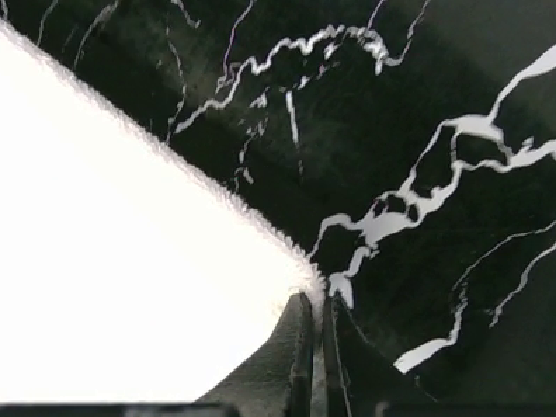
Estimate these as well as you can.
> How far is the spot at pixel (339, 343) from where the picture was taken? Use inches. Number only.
4.1
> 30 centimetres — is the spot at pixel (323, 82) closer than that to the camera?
Yes.
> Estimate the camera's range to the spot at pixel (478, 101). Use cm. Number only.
18.0
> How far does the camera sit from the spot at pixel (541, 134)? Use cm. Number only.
17.7
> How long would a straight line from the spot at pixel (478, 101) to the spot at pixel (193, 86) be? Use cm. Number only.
9.8
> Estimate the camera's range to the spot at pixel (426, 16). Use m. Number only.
0.181
